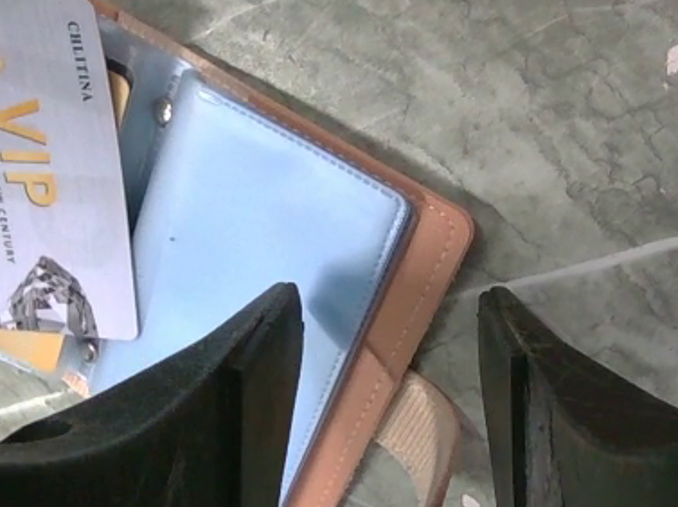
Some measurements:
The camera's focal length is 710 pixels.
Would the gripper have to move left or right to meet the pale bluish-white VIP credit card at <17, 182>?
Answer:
For the pale bluish-white VIP credit card at <17, 182>, it's left.
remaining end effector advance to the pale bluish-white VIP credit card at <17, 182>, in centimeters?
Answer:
3.0 cm in the pointing direction.
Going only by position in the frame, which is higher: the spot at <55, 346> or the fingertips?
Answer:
The fingertips are higher in the frame.
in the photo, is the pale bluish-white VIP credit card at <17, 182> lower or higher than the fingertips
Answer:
The pale bluish-white VIP credit card at <17, 182> is higher in the photo.
